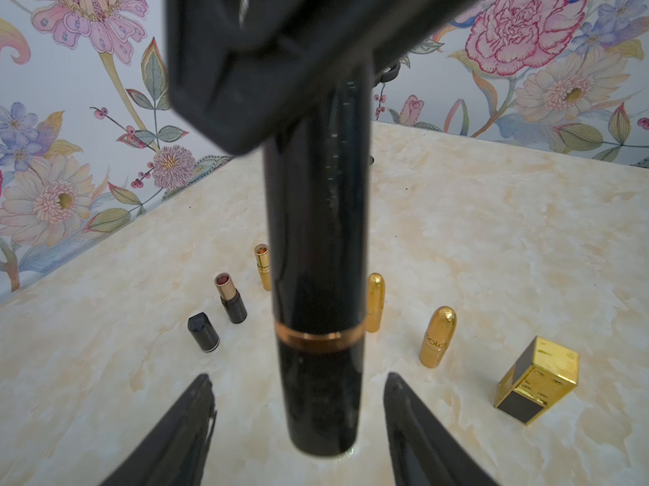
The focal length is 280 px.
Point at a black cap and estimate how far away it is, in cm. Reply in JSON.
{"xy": [201, 328], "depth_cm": 27.0}
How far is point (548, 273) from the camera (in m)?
0.311
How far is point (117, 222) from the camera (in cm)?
50.0
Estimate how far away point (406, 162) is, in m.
0.508
